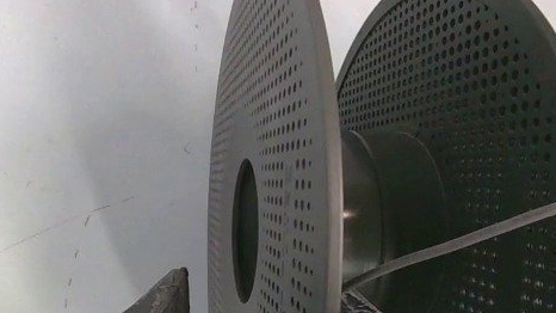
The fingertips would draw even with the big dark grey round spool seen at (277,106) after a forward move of 3 cm.
